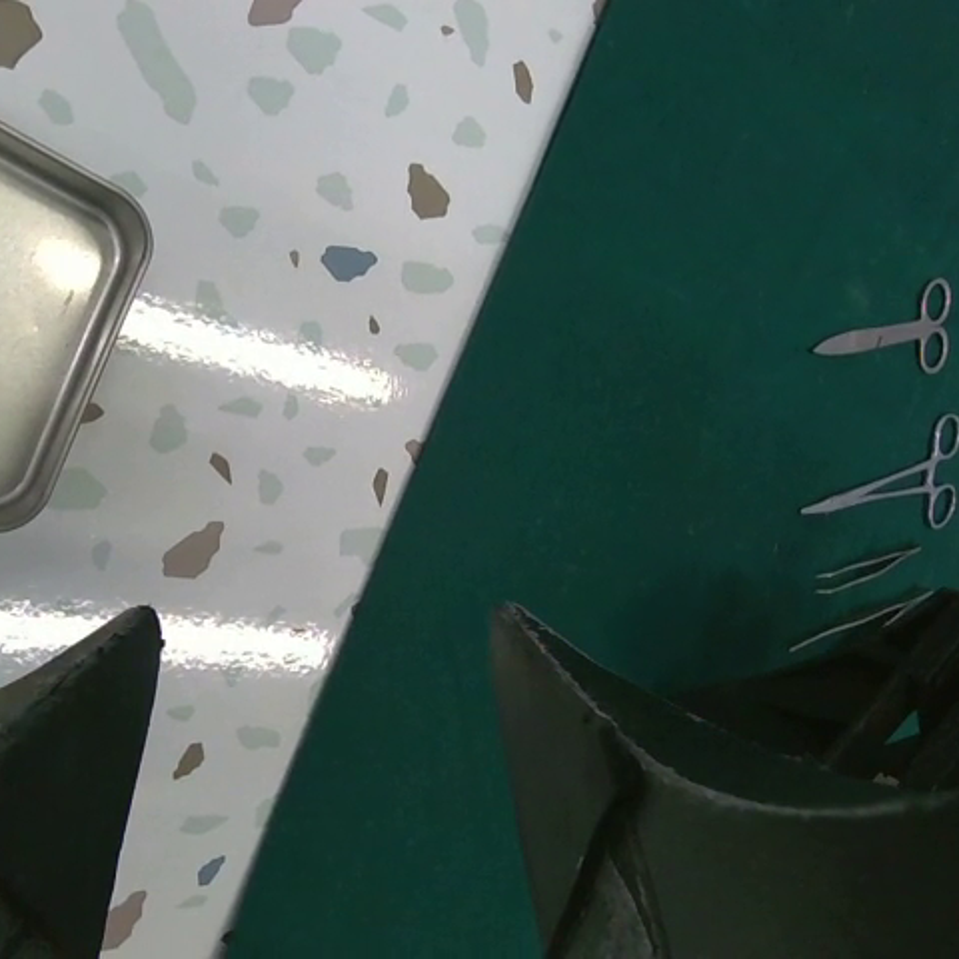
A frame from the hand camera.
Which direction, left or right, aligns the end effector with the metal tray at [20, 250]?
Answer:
The answer is left.
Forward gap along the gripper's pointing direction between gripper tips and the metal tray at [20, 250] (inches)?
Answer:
The metal tray at [20, 250] is 3.9 inches ahead.
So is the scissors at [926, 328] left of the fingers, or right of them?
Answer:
The answer is right.
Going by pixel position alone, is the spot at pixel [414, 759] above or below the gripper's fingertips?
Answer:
In the photo, the spot at pixel [414, 759] is below the gripper's fingertips.
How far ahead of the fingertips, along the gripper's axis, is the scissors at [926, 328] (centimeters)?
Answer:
Still 26.7 centimeters.
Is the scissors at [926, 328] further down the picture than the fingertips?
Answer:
No.
